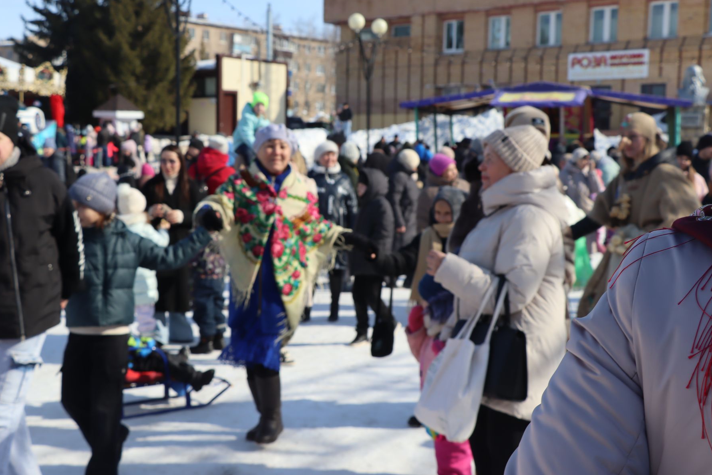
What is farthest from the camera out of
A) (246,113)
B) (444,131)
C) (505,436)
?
(444,131)

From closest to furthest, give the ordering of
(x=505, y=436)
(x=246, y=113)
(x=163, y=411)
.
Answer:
(x=505, y=436) < (x=163, y=411) < (x=246, y=113)

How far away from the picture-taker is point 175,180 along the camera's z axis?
678cm

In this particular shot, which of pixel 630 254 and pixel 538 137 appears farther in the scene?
pixel 538 137

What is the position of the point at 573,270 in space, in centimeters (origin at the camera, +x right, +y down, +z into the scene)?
(99, 15, 334)

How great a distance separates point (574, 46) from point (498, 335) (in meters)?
33.9

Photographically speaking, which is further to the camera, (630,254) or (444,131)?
(444,131)

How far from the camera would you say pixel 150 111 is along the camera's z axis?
34.1 metres

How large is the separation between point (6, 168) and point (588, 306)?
12.2 ft

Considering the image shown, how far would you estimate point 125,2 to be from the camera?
33.9 meters

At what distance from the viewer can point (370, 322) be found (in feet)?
26.2

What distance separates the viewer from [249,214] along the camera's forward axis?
170 inches

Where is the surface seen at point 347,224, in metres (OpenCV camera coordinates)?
(-0.09, -0.13, 7.81)

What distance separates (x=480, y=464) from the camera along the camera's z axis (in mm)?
3121

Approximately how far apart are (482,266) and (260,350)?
1.76 meters

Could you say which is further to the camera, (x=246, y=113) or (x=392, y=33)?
(x=392, y=33)

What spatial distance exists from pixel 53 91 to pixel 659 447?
115 feet

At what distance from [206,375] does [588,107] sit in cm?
2308

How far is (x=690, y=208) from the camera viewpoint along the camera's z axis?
4544 millimetres

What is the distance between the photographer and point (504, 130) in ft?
10.3

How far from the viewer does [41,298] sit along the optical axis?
3.43 m

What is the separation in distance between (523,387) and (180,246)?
2123 mm

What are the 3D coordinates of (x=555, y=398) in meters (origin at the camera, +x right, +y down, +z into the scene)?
(0.30, 0.24, 1.09)
